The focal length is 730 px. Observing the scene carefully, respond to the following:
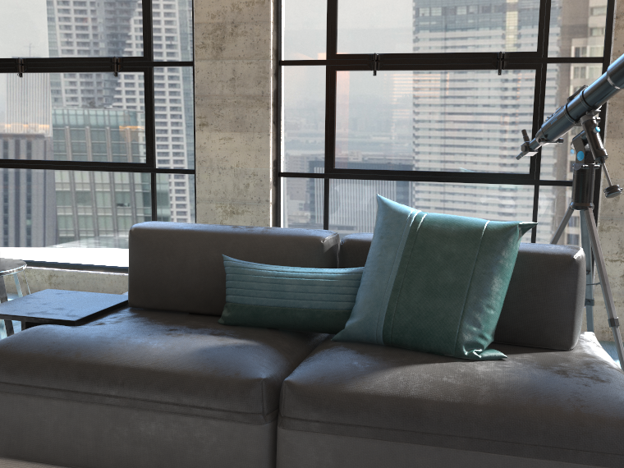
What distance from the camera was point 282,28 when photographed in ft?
13.5

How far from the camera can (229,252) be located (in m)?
2.63

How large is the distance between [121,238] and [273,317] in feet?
7.95

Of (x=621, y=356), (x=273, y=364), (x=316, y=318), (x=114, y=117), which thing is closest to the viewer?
(x=273, y=364)

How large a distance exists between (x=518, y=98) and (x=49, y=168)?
2874mm

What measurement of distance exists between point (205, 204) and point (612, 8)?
2.42 metres

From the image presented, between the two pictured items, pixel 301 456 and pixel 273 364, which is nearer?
pixel 301 456

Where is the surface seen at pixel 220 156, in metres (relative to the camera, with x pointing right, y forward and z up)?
(-0.53, 4.25, 0.45)

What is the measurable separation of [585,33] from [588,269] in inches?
48.7

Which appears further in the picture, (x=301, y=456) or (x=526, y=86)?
(x=526, y=86)

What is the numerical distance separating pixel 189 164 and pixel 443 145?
1.51 metres

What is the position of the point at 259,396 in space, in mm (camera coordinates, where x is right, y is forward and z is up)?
(-147, 2048, -459)

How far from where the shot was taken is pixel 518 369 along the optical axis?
6.61ft

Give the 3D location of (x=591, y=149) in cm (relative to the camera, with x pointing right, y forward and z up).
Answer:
(118, 304, 35)

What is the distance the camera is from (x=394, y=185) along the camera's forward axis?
4.05 meters

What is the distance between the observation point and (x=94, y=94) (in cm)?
451

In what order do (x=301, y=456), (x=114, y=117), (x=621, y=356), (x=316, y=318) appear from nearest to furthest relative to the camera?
1. (x=301, y=456)
2. (x=316, y=318)
3. (x=621, y=356)
4. (x=114, y=117)

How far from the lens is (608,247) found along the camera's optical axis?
12.1 ft

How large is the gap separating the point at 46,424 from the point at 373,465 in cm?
102

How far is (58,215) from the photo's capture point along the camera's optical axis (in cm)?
469

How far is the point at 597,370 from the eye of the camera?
6.70ft

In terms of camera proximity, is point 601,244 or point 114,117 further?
point 114,117

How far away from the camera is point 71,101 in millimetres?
4557
